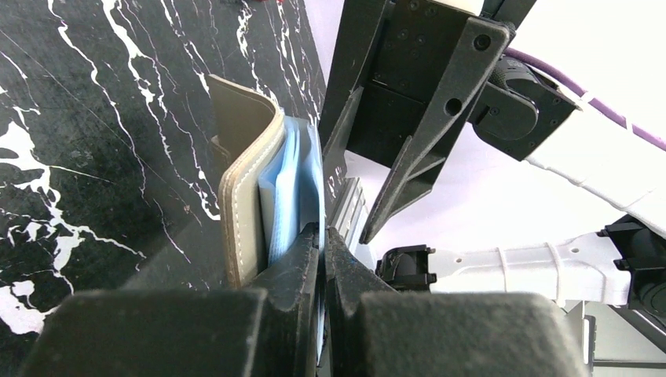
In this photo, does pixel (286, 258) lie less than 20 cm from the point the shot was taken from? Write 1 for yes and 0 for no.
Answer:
1
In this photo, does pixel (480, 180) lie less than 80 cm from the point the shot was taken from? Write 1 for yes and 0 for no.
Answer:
1
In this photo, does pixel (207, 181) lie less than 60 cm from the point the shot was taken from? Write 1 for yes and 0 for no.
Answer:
1
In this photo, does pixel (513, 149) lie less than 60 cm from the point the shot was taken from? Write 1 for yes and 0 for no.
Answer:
1
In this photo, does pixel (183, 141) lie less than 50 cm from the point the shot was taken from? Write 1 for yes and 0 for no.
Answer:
1
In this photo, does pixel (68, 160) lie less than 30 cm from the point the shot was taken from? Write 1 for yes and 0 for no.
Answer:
1
